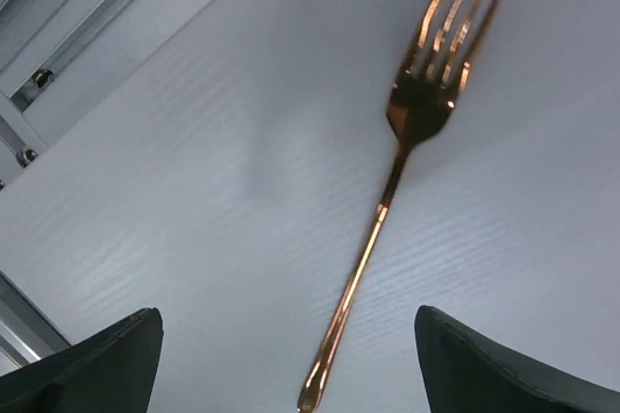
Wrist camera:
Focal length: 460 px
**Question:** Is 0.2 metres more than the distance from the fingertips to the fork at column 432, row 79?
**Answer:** Yep

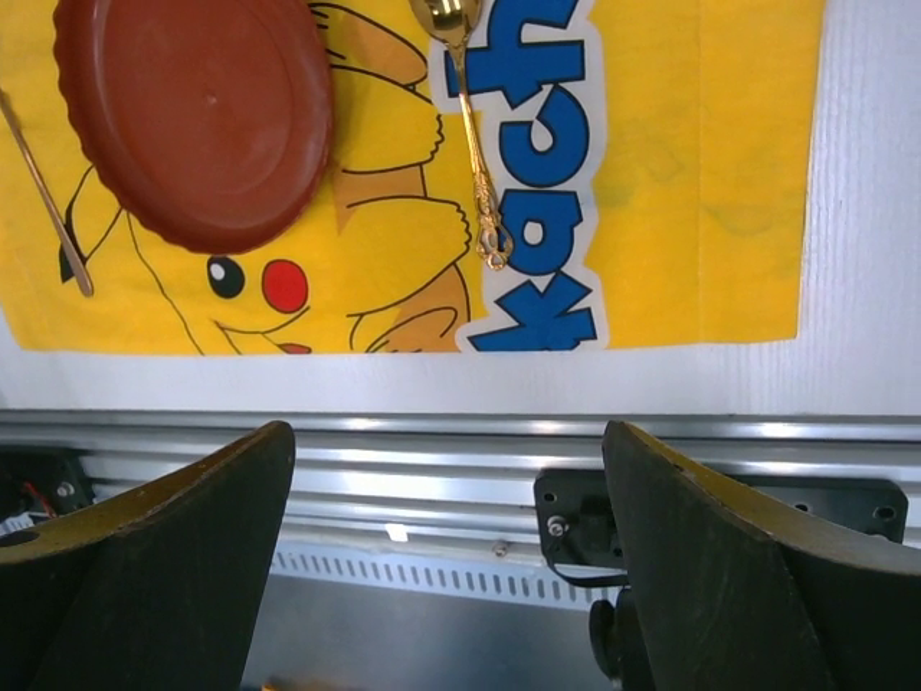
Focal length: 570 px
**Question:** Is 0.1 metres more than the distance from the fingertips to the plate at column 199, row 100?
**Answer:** Nope

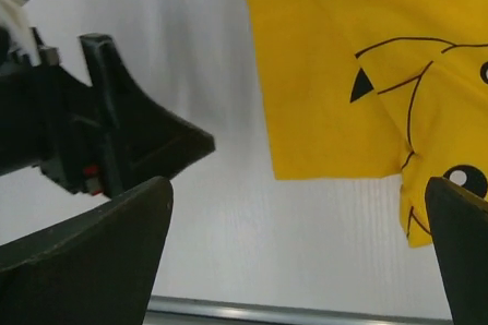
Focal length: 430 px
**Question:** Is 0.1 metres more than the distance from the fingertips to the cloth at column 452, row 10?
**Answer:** Nope

